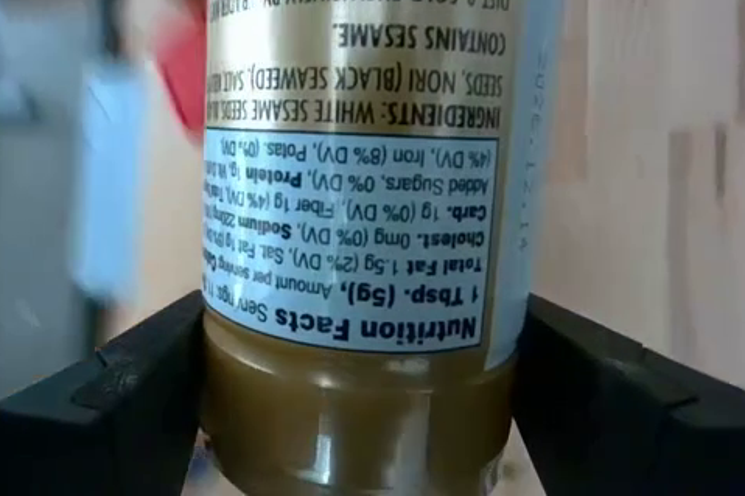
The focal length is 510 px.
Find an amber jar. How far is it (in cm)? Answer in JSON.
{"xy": [352, 170], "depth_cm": 6.6}
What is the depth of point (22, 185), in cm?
151.6
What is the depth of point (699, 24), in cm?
30.3
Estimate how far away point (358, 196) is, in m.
0.066
